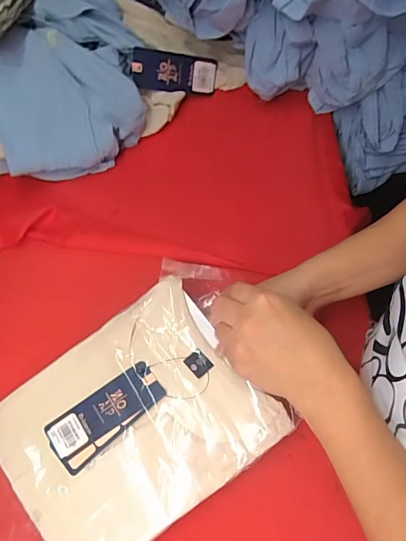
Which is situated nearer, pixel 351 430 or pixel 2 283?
pixel 351 430

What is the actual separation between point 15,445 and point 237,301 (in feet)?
0.875

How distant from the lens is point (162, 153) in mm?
622

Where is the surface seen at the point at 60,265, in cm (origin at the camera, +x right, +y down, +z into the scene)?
(-17.9, 0.9, 54.0)

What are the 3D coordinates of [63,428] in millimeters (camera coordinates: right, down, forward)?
(-138, 164, 376)

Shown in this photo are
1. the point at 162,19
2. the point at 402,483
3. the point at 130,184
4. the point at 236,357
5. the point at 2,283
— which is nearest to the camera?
the point at 402,483

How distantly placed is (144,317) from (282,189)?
277 mm

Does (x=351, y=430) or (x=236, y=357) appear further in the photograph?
(x=236, y=357)

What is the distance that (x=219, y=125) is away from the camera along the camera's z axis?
0.637 m

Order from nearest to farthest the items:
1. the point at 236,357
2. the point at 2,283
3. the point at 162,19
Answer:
1. the point at 236,357
2. the point at 2,283
3. the point at 162,19

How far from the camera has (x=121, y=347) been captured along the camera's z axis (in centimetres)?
40.1

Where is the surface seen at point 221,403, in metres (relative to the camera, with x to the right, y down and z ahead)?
(0.019, 0.136, 0.368)

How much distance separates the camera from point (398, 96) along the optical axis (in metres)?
0.630

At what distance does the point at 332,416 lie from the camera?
0.895 ft

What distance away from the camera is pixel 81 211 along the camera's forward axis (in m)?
0.561

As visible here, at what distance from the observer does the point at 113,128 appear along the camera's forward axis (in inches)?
23.35

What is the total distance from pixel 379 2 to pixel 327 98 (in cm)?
11.0

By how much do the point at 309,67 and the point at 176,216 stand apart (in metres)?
0.263

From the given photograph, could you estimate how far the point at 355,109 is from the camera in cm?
64.1

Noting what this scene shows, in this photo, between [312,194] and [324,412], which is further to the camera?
[312,194]

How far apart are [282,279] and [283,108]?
1.116ft

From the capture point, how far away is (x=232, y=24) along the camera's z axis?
571mm

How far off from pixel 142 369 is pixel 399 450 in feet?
0.823
